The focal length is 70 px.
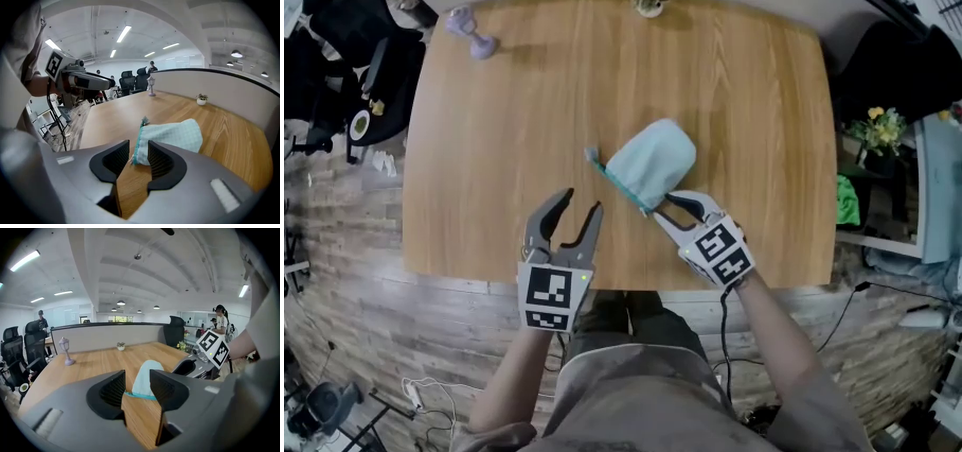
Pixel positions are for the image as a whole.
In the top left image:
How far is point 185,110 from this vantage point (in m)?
0.336

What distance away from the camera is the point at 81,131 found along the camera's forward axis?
4.672ft

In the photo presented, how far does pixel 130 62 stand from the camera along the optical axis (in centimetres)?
513.4

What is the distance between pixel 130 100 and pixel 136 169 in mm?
543

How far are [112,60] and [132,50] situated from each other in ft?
6.023

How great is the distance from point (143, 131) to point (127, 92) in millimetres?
1616

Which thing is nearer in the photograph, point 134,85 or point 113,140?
point 113,140

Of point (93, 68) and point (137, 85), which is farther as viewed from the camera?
point (93, 68)

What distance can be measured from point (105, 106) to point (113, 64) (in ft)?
19.122

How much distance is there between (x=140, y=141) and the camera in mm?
187

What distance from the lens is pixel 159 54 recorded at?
4.761 metres

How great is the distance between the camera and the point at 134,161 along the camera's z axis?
0.470ft

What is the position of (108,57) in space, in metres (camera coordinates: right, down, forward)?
(-2.510, -4.133, 4.181)

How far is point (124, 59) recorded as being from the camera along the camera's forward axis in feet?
15.684

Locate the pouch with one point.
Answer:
(175, 136)

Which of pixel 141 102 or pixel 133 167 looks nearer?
pixel 133 167

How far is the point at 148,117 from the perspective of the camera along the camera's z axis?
1.108 ft

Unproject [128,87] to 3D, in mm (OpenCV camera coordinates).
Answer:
(-306, -583, 1731)
